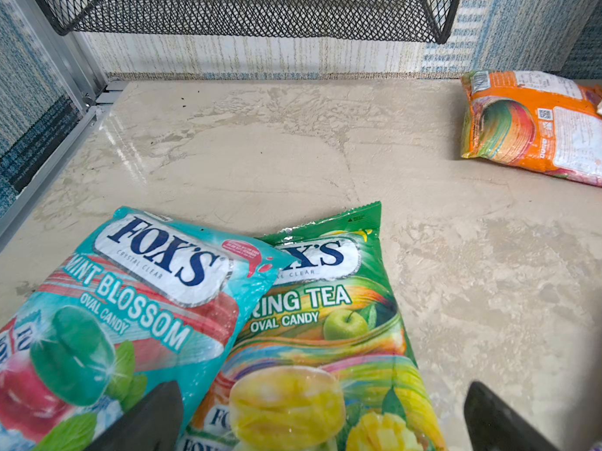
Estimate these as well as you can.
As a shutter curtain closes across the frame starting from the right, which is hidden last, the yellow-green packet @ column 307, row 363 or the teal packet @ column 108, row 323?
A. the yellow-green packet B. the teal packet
B
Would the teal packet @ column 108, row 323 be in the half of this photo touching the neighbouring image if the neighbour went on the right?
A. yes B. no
B
